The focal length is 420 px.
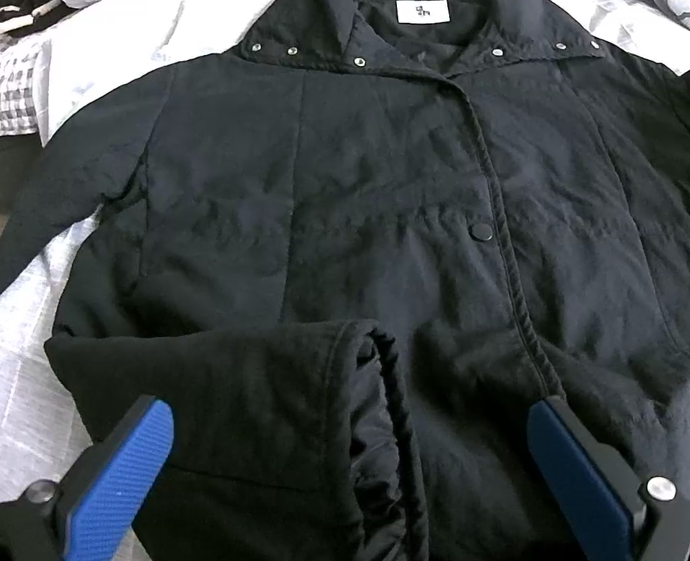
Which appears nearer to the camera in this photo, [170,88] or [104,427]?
[104,427]

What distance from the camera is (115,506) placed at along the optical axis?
0.071m

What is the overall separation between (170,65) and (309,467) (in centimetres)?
42.9

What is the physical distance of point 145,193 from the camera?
29.9 cm

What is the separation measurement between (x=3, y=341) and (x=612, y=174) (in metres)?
0.524

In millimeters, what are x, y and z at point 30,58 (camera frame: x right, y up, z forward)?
(-507, 359, 471)

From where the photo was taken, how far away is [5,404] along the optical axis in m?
0.242

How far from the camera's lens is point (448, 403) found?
206 millimetres

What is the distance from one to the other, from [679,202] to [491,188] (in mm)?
182

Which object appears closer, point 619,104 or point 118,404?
point 118,404

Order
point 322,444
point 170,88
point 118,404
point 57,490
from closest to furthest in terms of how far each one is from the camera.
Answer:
point 57,490, point 322,444, point 118,404, point 170,88

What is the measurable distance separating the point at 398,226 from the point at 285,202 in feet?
0.260

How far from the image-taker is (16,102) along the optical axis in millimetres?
479

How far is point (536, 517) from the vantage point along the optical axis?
0.150m

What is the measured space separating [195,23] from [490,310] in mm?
494

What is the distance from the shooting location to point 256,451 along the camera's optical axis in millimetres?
135

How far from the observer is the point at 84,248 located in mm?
285

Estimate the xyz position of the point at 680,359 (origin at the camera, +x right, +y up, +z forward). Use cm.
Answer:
(21.2, -4.9, 20.3)

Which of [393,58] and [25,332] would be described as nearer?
[25,332]

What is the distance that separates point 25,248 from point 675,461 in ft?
1.574

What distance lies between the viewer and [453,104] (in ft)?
1.093

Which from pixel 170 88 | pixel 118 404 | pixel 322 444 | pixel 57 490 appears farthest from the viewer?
pixel 170 88

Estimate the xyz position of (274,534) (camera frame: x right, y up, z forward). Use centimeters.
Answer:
(-2.5, -8.9, 12.9)
